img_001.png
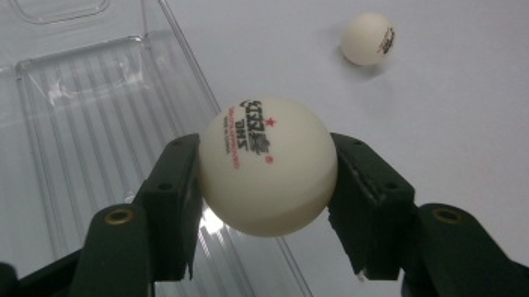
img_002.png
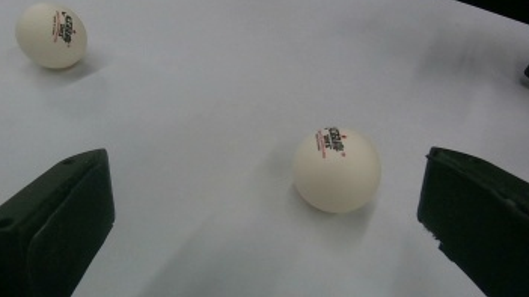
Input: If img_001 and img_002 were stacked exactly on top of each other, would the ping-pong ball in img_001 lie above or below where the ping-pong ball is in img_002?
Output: Above.
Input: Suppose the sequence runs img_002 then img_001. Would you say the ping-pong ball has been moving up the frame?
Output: Yes.
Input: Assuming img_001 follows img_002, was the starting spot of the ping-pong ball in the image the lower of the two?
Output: Yes.
